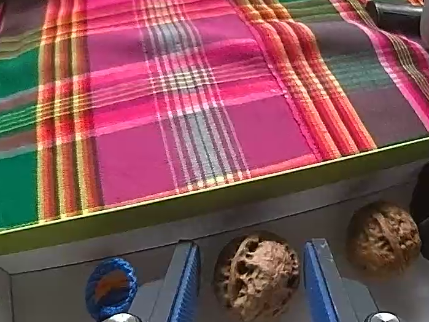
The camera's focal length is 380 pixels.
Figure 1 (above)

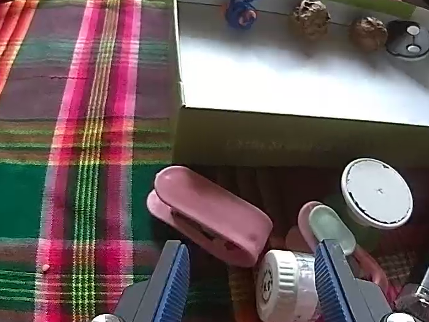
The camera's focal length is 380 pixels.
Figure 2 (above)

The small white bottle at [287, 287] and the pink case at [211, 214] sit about 38 millimetres from each other.
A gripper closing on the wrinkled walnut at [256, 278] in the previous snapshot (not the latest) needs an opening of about 28 millimetres.
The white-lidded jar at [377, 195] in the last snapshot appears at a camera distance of 148 millimetres.
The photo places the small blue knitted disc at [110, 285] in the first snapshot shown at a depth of 114 millimetres.
